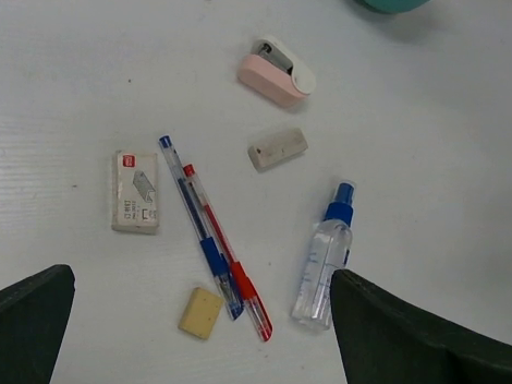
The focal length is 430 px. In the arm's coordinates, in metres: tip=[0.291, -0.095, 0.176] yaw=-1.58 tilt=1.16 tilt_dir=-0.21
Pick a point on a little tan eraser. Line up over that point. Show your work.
Little tan eraser: at (200, 312)
Where the gripper would land: (104, 300)
Offset right in the picture ≈ 0.068 m
Offset up in the picture ≈ -0.006 m
Picture right, in the arm's axes = (cos(yaw), sin(yaw)) = (cos(-1.58), sin(-1.58)) = (-0.009, -1.000)
Picture up, in the arm's axes = (-sin(yaw), cos(yaw)) = (1.000, -0.009)
Move = offset right × picture right + offset up × picture up = 0.068 × (-0.009, -1.000) + (-0.006) × (1.000, -0.009) = (-0.007, -0.068) m
Target = tip + move = (0.291, -0.095) + (-0.007, -0.068) = (0.284, -0.163) m
Length of the move = √((-0.007)² + (-0.068)²) = 0.068 m
Lined up before the move (within 0.02 m)? 0.068 ≥ 0.02, so no
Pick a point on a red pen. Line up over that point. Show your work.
Red pen: at (242, 280)
Where the gripper would land: (104, 300)
Offset right in the picture ≈ 0.103 m
Offset up in the picture ≈ 0.018 m
Picture right, in the arm's axes = (cos(yaw), sin(yaw)) = (cos(-1.58), sin(-1.58)) = (-0.009, -1.000)
Picture up, in the arm's axes = (-sin(yaw), cos(yaw)) = (1.000, -0.009)
Move = offset right × picture right + offset up × picture up = 0.103 × (-0.009, -1.000) + 0.018 × (1.000, -0.009) = (0.017, -0.103) m
Target = tip + move = (0.291, -0.095) + (0.017, -0.103) = (0.308, -0.198) m
Length of the move = √(0.017² + (-0.103)²) = 0.104 m
Lined up before the move (within 0.02 m)? 0.104 ≥ 0.02, so no
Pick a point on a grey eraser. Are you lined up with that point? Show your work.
Grey eraser: at (277, 147)
Where the gripper would land: (104, 300)
Offset right in the picture ≈ 0.133 m
Offset up in the picture ≈ 0.131 m
Picture right, in the arm's axes = (cos(yaw), sin(yaw)) = (cos(-1.58), sin(-1.58)) = (-0.009, -1.000)
Picture up, in the arm's axes = (-sin(yaw), cos(yaw)) = (1.000, -0.009)
Move = offset right × picture right + offset up × picture up = 0.133 × (-0.009, -1.000) + 0.131 × (1.000, -0.009) = (0.130, -0.134) m
Target = tip + move = (0.291, -0.095) + (0.130, -0.134) = (0.421, -0.229) m
Length of the move = √(0.130² + (-0.134)²) = 0.187 m
Lined up (within 0.02 m)? 0.187 ≥ 0.02, so no
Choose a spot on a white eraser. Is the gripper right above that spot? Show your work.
White eraser: at (136, 190)
Where the gripper would land: (104, 300)
Offset right in the picture ≈ 0.014 m
Offset up in the picture ≈ 0.076 m
Picture right, in the arm's axes = (cos(yaw), sin(yaw)) = (cos(-1.58), sin(-1.58)) = (-0.009, -1.000)
Picture up, in the arm's axes = (-sin(yaw), cos(yaw)) = (1.000, -0.009)
Move = offset right × picture right + offset up × picture up = 0.014 × (-0.009, -1.000) + 0.076 × (1.000, -0.009) = (0.076, -0.015) m
Target = tip + move = (0.291, -0.095) + (0.076, -0.015) = (0.367, -0.110) m
Length of the move = √(0.076² + (-0.015)²) = 0.077 m
Lined up (within 0.02 m)? 0.077 ≥ 0.02, so no
